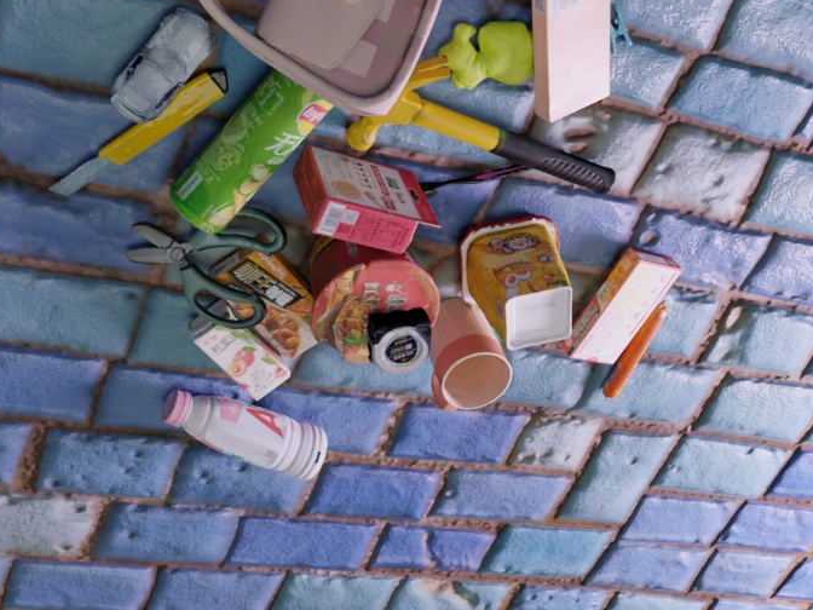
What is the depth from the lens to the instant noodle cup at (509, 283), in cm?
123.5
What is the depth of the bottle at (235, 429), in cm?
131.1
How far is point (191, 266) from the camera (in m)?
1.17
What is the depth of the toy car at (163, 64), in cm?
104.7
